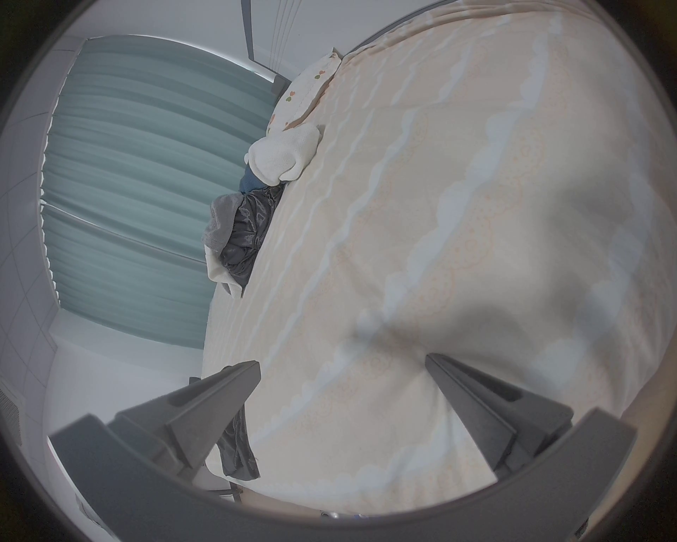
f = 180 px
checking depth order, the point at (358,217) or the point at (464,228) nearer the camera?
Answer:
The point at (464,228)
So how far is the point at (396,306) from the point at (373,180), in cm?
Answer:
10.4 cm
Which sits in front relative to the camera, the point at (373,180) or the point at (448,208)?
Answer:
The point at (448,208)
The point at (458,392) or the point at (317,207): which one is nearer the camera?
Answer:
The point at (458,392)
